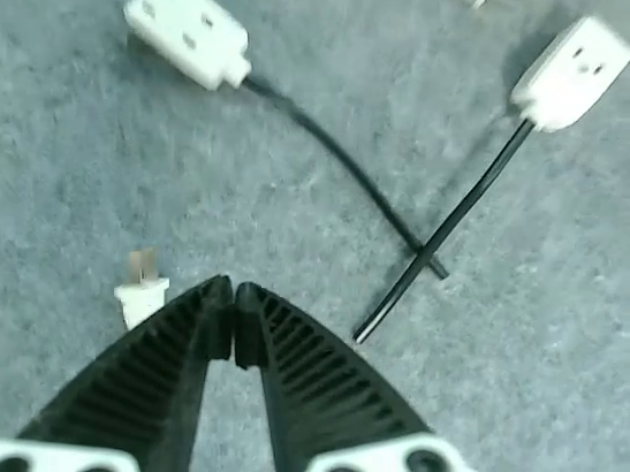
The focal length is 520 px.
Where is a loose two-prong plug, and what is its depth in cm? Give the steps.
Pixel: (141, 294)
Edge pixels: (117, 298), (159, 275)
Size in pixels = sqrt((159 - 117)**2 + (298 - 275)**2) = 48 px
True size ~ 2.0 cm
Depth = focal length * true size / size in pixels = 520 * 2.0 / 48 = 21.7 cm
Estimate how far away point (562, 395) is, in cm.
23.3
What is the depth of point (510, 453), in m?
0.23
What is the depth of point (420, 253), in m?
0.23
